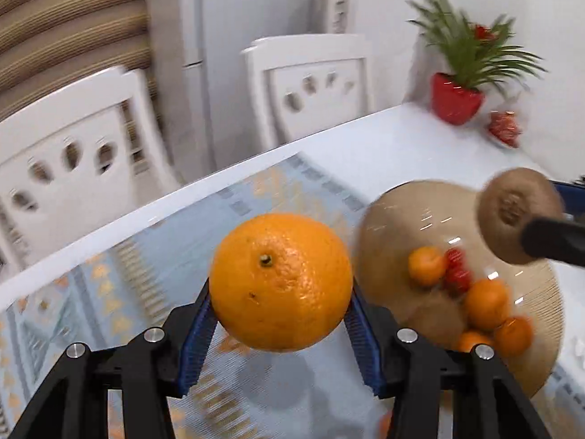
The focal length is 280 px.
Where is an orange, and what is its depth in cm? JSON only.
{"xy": [279, 275], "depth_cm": 8.5}
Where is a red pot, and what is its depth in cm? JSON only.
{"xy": [454, 105], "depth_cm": 55.9}
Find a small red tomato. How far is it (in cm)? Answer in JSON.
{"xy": [457, 279], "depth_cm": 25.4}
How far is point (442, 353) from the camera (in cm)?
6.6
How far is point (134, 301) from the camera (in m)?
0.26
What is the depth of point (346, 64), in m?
0.59
